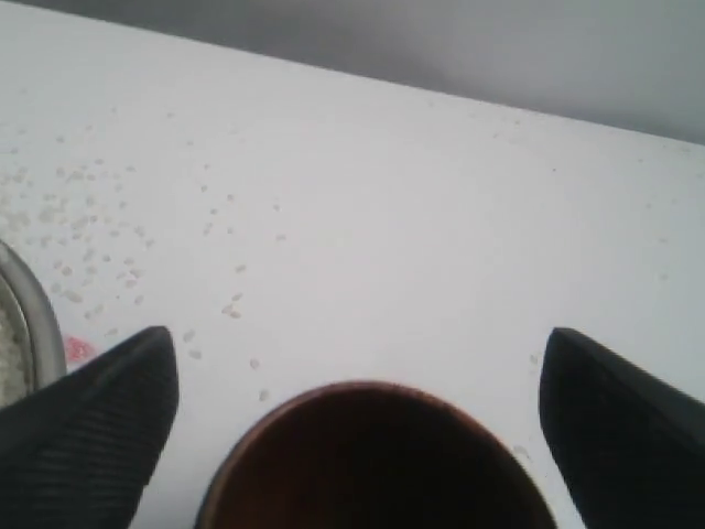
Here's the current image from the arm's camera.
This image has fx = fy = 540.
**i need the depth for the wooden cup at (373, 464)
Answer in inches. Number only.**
5.2

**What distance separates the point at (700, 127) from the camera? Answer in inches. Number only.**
16.6

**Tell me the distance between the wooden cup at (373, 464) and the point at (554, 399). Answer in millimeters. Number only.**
48

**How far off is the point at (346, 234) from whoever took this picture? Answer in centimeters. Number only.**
27.8

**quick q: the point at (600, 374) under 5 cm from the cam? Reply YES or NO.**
NO

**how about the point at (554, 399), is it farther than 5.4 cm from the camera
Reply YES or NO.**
YES

